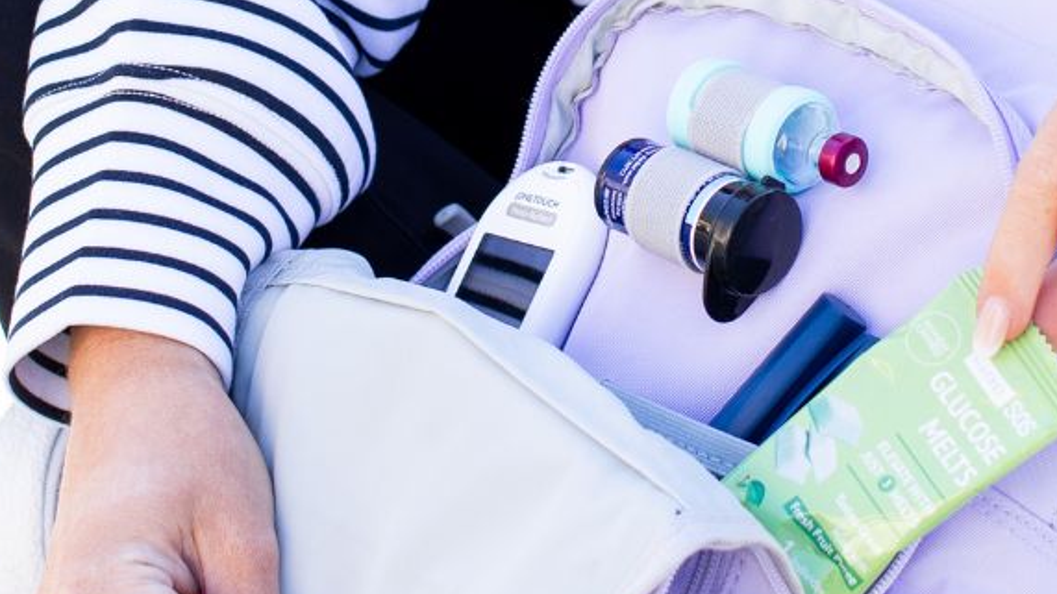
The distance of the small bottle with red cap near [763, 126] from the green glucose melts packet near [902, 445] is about 0.106 m.
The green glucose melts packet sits 0.849 m from the camera.
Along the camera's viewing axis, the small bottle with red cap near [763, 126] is 0.890 m out.
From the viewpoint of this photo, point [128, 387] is 0.908 m away.
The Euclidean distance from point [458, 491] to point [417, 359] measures 0.046 m.
